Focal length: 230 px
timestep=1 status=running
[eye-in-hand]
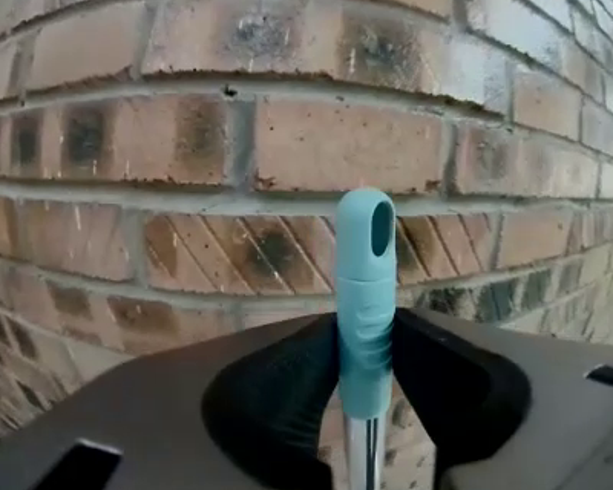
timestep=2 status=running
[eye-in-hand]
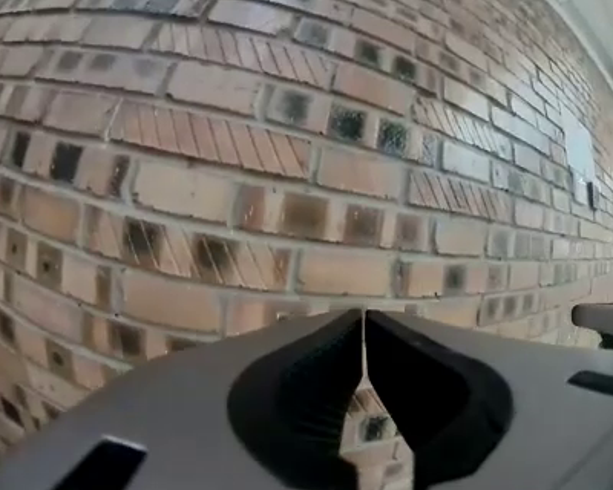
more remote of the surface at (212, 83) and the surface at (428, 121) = The surface at (428, 121)
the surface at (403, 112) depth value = 0.261 meters
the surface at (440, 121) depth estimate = 0.271 meters
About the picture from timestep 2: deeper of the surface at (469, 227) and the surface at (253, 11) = The surface at (469, 227)
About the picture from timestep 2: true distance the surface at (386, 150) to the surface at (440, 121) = 0.114 meters
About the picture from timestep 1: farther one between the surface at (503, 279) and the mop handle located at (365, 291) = The surface at (503, 279)
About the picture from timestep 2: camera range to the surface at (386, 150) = 0.264 meters
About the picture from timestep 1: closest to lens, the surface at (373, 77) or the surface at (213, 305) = The surface at (373, 77)
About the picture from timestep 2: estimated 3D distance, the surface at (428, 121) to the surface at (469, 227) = 0.176 meters
